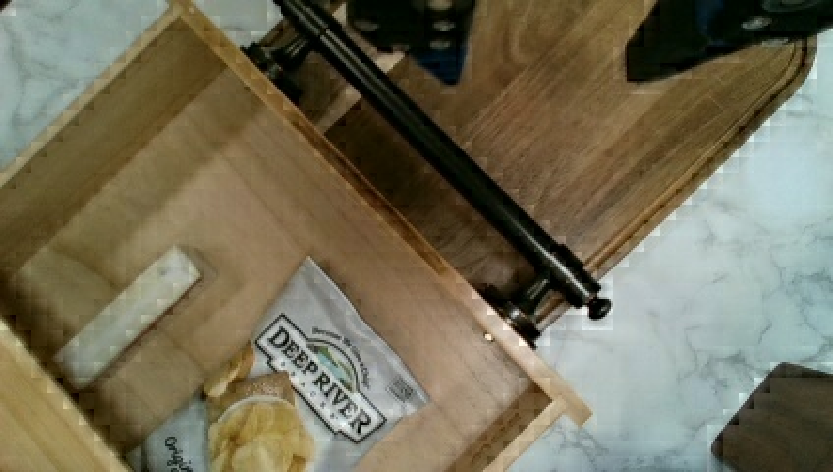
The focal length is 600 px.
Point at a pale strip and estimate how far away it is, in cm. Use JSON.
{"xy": [128, 315], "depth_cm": 40.9}
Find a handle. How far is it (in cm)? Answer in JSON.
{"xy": [443, 158], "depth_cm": 39.1}
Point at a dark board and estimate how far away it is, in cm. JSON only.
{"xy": [610, 128], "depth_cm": 45.3}
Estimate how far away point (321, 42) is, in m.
0.401
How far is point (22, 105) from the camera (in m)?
0.496
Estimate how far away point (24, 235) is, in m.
0.439
